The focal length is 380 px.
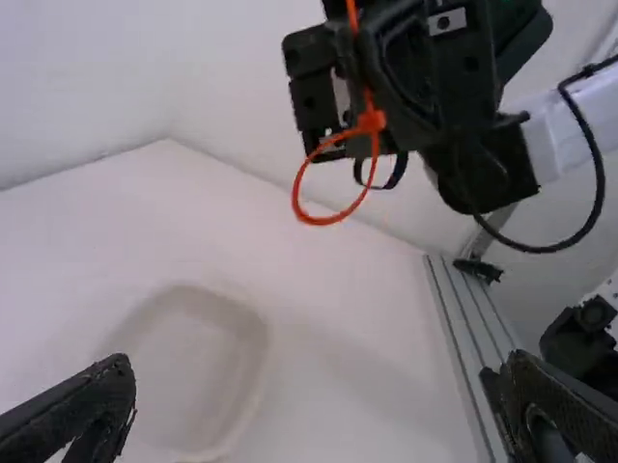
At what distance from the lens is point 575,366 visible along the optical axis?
0.343 m

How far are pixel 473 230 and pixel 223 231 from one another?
584mm

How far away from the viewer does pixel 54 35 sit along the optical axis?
49.4 centimetres

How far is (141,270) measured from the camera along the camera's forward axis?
1.527 ft

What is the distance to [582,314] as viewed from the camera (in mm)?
356

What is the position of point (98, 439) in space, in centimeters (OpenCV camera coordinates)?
(-4.8, 4.5, 8.1)

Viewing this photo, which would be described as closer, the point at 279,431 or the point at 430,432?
the point at 279,431

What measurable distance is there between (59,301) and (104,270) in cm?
6.8

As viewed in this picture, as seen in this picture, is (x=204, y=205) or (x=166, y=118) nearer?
(x=204, y=205)

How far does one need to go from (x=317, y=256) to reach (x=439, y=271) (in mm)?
277

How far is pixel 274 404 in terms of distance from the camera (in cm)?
37.4

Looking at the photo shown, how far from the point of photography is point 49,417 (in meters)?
0.065

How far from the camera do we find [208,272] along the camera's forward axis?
1.696 ft

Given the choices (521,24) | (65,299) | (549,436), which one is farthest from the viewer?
(65,299)

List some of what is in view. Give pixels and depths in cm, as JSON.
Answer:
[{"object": "white dish", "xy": [192, 356], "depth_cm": 38.1}]

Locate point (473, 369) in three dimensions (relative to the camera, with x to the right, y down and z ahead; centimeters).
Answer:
(21.9, 18.9, 52.6)

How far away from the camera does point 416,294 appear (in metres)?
0.711

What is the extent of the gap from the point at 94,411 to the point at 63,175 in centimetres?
62.7
